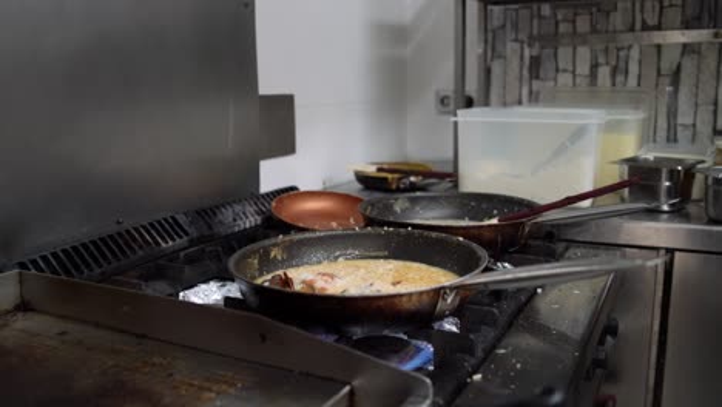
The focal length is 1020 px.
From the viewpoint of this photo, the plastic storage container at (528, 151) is 1.7 metres away.
